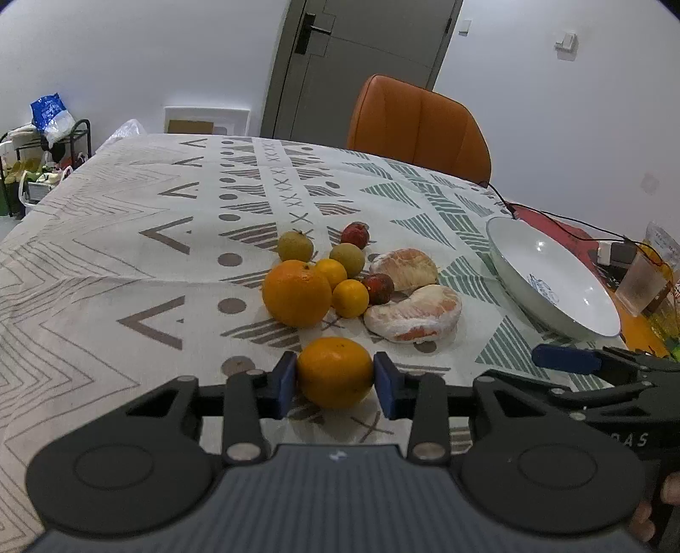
Pixel (69, 304) sits 0.150m from the camera.
Pixel (368, 106) sits 0.654m from the camera.
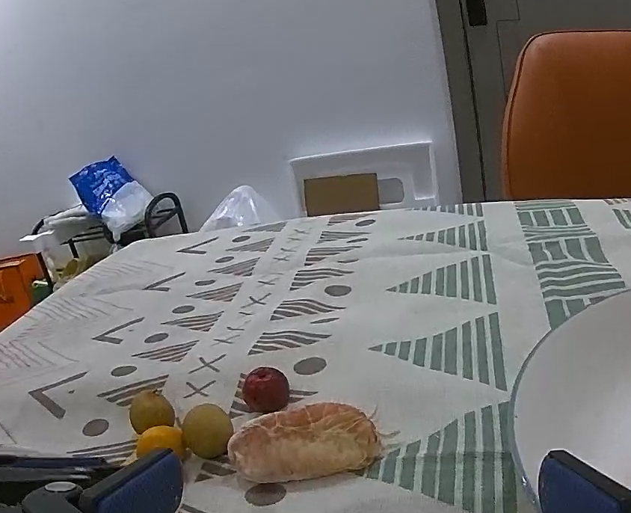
Pixel (243, 432) sits 0.248m from the camera.
Pixel (356, 429) sits 0.240m from the camera.
